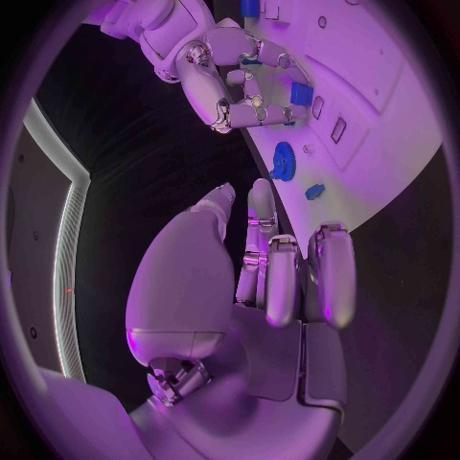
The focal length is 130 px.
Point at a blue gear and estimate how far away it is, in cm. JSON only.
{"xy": [283, 158], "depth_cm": 20.5}
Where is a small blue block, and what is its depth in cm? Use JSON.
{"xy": [301, 95], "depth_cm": 10.5}
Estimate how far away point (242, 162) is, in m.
0.853
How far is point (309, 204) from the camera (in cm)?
19.2
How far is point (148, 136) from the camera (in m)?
1.001
